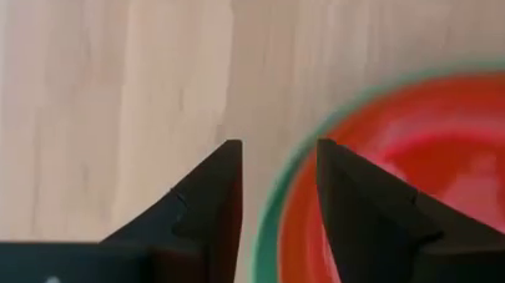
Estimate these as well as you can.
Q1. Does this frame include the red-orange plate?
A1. Yes.

